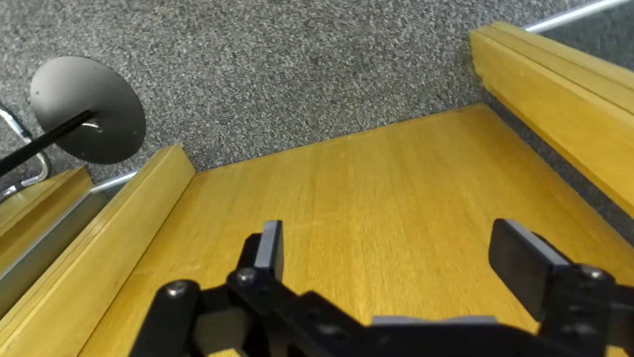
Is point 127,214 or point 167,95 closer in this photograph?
point 127,214

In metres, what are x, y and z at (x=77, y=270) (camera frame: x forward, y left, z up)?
(0.726, 0.463, -0.179)

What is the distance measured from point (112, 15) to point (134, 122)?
302 mm

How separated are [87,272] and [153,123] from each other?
56.3cm

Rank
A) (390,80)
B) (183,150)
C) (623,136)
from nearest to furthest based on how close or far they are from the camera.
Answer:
(623,136) < (390,80) < (183,150)

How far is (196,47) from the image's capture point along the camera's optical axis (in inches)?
41.66

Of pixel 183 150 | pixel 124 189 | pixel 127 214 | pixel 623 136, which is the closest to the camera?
pixel 623 136

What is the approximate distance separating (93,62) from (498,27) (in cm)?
109.9

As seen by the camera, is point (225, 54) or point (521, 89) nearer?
point (521, 89)

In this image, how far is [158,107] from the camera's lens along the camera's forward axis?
115.0cm

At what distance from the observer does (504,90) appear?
85.8 cm

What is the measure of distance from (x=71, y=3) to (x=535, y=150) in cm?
122.5

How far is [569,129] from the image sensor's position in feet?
1.997

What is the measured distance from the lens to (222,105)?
3.728 feet

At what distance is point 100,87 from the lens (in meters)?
1.122

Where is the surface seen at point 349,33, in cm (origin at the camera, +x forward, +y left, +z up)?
(102.1, -8.7, 38.6)

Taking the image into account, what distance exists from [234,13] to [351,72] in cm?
35.1

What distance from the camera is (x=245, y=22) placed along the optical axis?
1019 mm

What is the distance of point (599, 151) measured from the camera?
537 mm

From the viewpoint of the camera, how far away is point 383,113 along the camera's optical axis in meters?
1.128

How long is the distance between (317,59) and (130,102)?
0.576 m

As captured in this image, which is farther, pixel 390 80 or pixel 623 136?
pixel 390 80

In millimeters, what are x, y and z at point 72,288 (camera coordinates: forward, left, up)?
(702, 459, -206)
